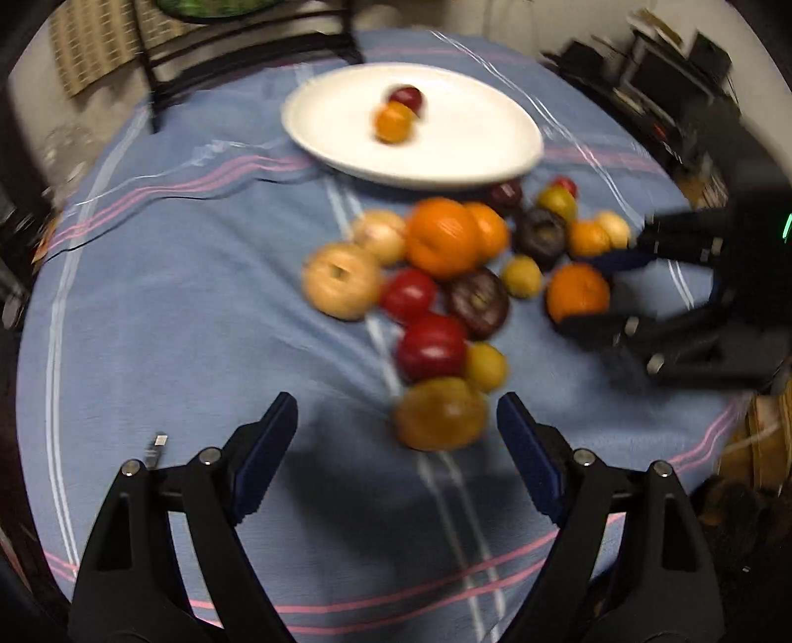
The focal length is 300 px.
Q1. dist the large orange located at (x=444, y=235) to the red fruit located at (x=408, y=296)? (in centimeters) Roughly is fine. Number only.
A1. 4

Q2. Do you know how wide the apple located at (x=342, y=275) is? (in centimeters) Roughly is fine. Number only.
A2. 5

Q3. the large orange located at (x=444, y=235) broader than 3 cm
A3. Yes.

